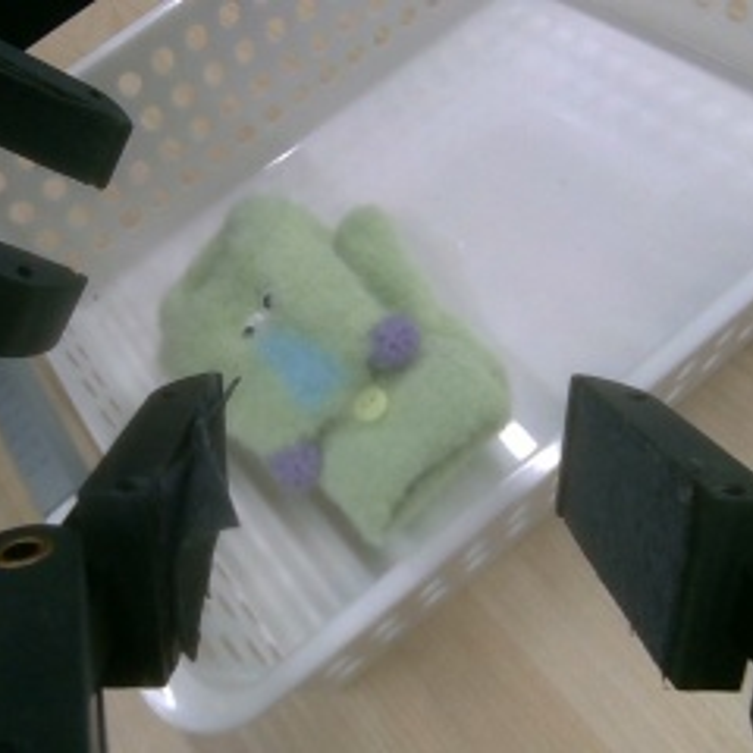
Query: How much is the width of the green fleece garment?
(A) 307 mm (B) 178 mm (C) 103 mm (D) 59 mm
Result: (C)
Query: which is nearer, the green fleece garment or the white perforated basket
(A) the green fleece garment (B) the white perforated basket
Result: (A)
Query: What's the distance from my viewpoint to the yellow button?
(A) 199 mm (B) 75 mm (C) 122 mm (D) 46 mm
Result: (A)
